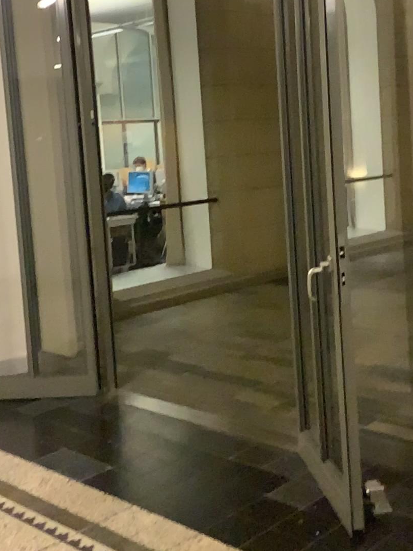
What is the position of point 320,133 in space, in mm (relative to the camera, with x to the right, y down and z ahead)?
(421, -522, 2963)

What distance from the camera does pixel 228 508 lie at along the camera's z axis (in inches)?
136

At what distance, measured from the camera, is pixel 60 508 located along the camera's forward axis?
356cm

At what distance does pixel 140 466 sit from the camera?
13.0ft

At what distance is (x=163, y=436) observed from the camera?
170 inches

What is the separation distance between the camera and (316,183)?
9.98ft

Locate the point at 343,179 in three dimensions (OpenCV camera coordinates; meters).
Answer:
(0.52, -0.36, 3.05)

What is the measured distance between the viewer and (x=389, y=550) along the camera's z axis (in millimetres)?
3033

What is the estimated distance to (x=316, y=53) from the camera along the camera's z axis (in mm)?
2919

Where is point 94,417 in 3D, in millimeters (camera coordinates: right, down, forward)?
(-627, 790, 4666)

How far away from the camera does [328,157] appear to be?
9.81 ft

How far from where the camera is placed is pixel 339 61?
9.57 ft
